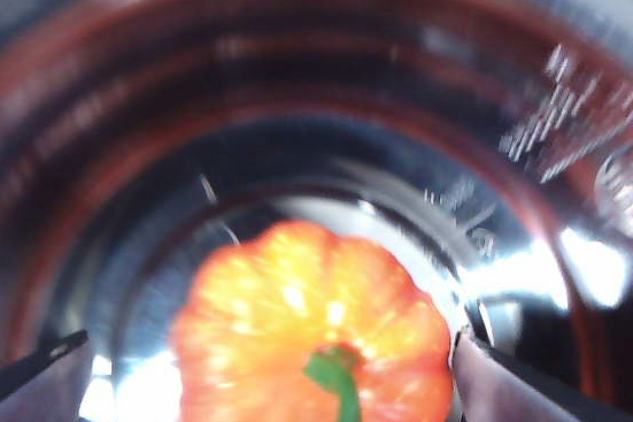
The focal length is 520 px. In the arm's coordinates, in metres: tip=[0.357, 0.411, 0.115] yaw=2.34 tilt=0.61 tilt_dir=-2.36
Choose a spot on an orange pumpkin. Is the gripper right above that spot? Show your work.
Orange pumpkin: pixel (300, 420)
Spot straight below the gripper: (274, 344)
Offset right in the picture ≈ 0.006 m
Offset up in the picture ≈ -0.017 m
Picture right, in the arm's axes = (cos(yaw), sin(yaw)) = (cos(2.34), sin(2.34)) = (-0.696, 0.718)
Picture up, in the arm's axes = (-sin(yaw), cos(yaw)) = (-0.718, -0.696)
Move = offset right × picture right + offset up × picture up = 0.006 × (-0.696, 0.718) + (-0.017) × (-0.718, -0.696) = (0.008, 0.016) m
New position = tip + move = (0.357, 0.411) + (0.008, 0.016) = (0.365, 0.427) m
Distance to move = √(0.008² + 0.016²) = 0.018 m
Lined up (within 0.02 m)? 0.018 < 0.02, so yes
